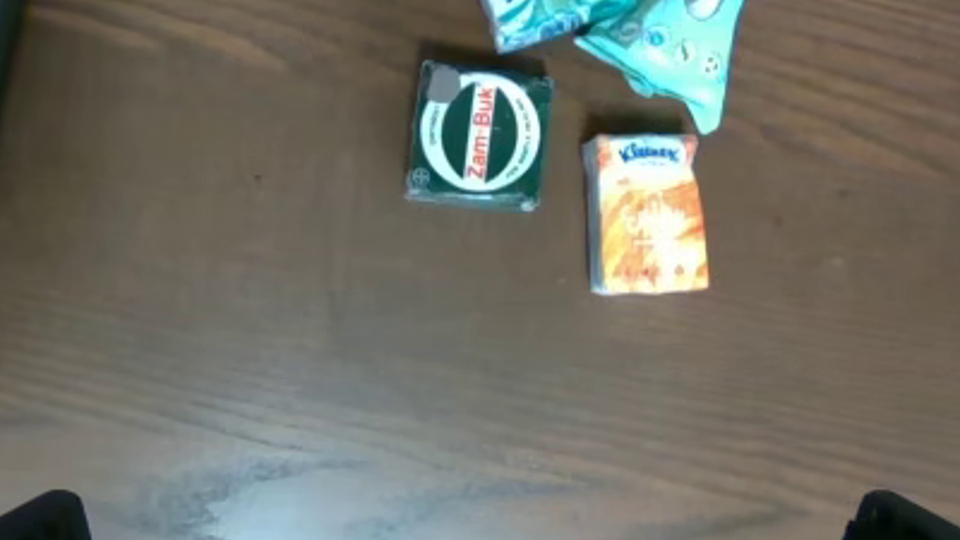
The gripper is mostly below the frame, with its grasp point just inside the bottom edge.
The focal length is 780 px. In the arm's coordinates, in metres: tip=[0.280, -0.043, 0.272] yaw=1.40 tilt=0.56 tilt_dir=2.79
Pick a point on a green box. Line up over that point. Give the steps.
Green box: at (486, 106)
Spot straight below the gripper: (393, 387)
Offset right in the picture ~ 0.040 m
Offset up in the picture ~ 0.131 m
Picture right, in the arm's axes = (cos(yaw), sin(yaw)) = (cos(1.40), sin(1.40)) = (0.170, 0.985)
Picture up, in the arm's axes = (-sin(yaw), cos(yaw)) = (-0.985, 0.170)
Move = offset right * picture right + offset up * picture up = 0.040 * (0.170, 0.985) + 0.131 * (-0.985, 0.170) = (-0.122, 0.062) m
Goal = tip + move = (0.280, -0.043) + (-0.122, 0.062) = (0.158, 0.019) m
Length of the move = sqrt((-0.122)**2 + 0.062**2) = 0.137 m
Lined up before the move (within 0.02 m)? 0.137 >= 0.02, so no
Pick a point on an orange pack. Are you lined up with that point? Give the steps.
Orange pack: at (644, 200)
Spot straight below the gripper: (393, 387)
Offset right in the picture ~ 0.112 m
Offset up in the picture ~ 0.086 m
Picture right, in the arm's axes = (cos(yaw), sin(yaw)) = (cos(1.40), sin(1.40)) = (0.170, 0.985)
Picture up, in the arm's axes = (-sin(yaw), cos(yaw)) = (-0.985, 0.170)
Move = offset right * picture right + offset up * picture up = 0.112 * (0.170, 0.985) + 0.086 * (-0.985, 0.170) = (-0.066, 0.125) m
Goal = tip + move = (0.280, -0.043) + (-0.066, 0.125) = (0.214, 0.082) m
Length of the move = sqrt((-0.066)**2 + 0.125**2) = 0.141 m
Lined up (within 0.02 m)? 0.141 >= 0.02, so no
